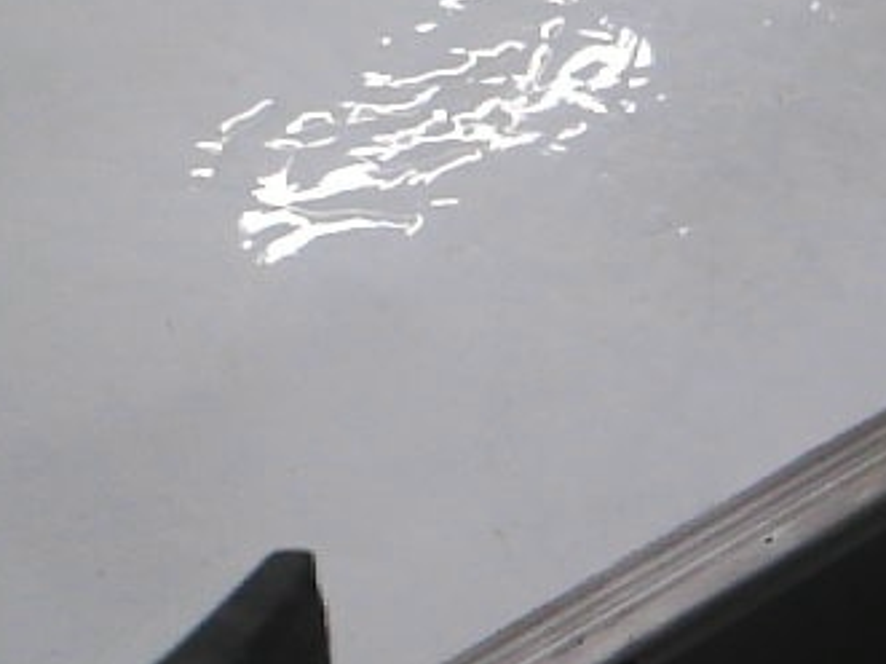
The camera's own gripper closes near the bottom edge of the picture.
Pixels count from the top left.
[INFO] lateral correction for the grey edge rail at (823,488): right
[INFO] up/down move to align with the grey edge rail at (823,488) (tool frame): 84 mm down
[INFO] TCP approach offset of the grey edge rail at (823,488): 175 mm
